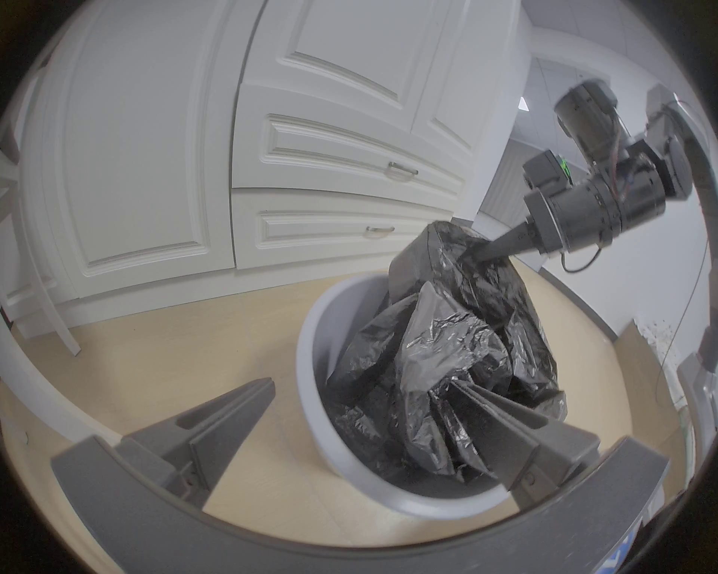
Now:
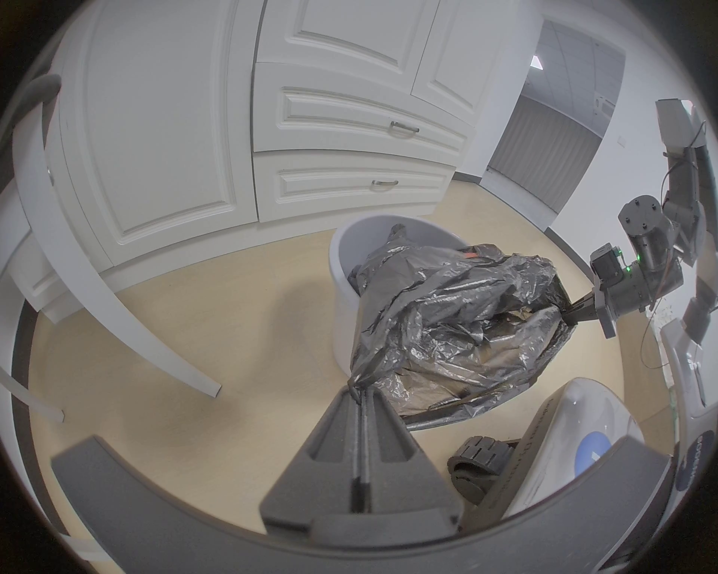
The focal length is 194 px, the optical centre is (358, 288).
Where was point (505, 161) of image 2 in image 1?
[493, 204]
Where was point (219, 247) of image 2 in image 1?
[191, 292]
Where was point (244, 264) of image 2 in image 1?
[217, 315]
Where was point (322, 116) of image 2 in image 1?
[313, 151]
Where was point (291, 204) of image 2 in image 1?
[274, 250]
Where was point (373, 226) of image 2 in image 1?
[366, 290]
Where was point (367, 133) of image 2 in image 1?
[362, 174]
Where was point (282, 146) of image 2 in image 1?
[265, 184]
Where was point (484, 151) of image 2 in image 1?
[476, 195]
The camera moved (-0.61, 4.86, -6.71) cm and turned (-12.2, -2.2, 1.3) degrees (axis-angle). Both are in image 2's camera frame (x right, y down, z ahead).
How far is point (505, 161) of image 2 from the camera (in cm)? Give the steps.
Same point in image 1: (493, 204)
Lens distortion: too large to triangulate
Estimated depth ≈ 410.3 cm
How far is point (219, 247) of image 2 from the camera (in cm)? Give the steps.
Same point in image 1: (191, 292)
Lens distortion: too large to triangulate
Estimated depth ≈ 44.5 cm
